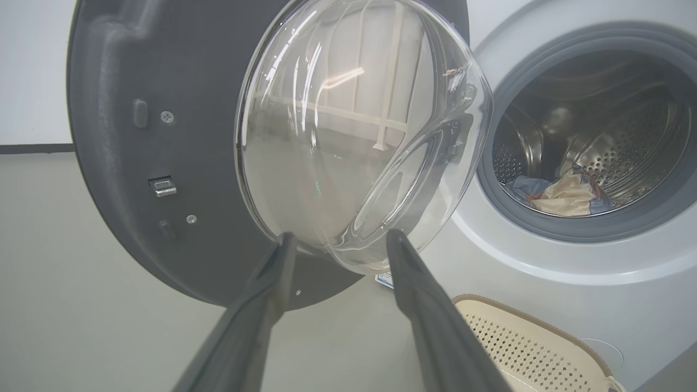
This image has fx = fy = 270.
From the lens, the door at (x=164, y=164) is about 17 cm away.
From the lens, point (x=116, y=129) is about 15 cm away.
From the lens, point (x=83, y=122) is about 14 cm away.
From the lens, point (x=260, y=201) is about 23 cm away.
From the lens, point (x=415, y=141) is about 26 cm away.
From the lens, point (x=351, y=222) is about 24 cm away.
